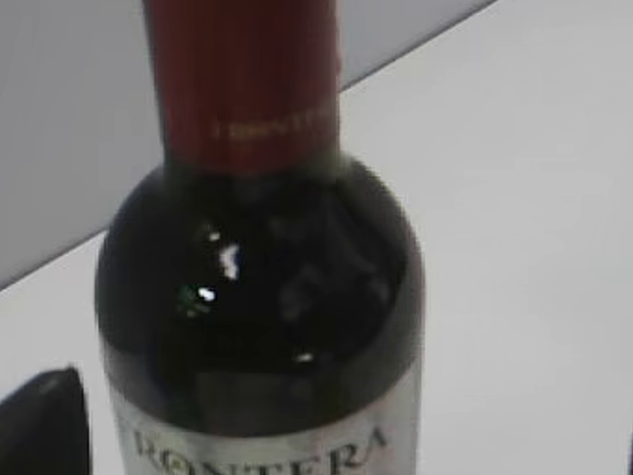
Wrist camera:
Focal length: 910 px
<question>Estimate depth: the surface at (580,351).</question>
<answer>13.7 inches.</answer>
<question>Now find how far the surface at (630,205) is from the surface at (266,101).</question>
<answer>13.2 inches.</answer>
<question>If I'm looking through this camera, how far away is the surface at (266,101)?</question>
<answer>5.0 inches.</answer>
